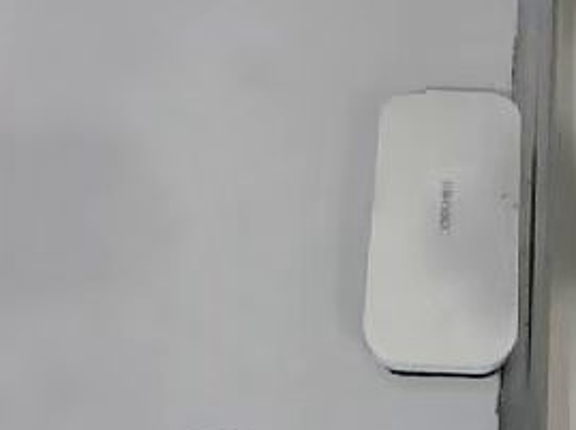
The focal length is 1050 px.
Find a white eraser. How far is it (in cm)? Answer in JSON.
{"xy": [442, 285], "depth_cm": 41.9}
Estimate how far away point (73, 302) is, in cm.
44.6
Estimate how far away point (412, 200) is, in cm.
43.6
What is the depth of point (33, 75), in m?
0.49
